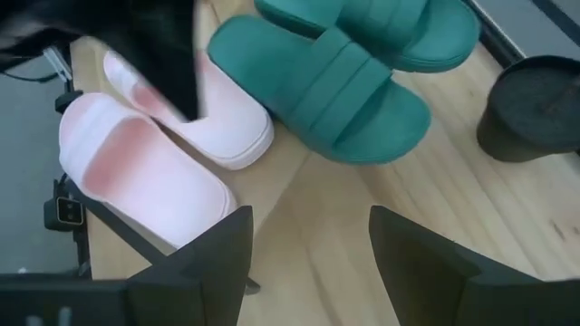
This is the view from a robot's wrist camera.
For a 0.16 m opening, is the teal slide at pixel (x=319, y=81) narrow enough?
Yes
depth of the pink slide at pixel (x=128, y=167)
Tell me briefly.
About 0.301 m from the camera.
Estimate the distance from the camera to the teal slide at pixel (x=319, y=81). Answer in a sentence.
It's 0.267 m away.
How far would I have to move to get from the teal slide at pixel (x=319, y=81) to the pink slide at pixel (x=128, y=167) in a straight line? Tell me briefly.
Approximately 0.211 m.
